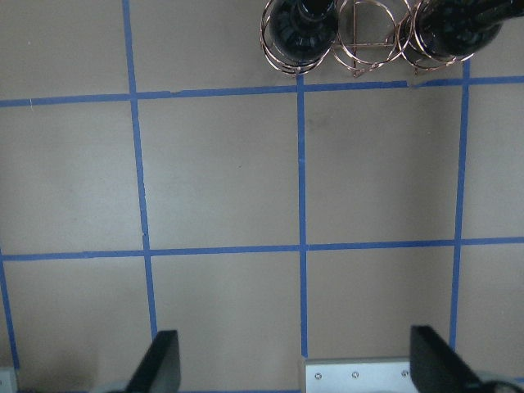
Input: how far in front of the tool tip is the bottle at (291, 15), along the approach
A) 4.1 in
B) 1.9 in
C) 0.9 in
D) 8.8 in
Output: D)
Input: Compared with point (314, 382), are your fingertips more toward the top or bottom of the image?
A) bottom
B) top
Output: B)
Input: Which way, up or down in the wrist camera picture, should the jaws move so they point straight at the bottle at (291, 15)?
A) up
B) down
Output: A)
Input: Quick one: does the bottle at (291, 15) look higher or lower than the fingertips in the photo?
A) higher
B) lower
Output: A)
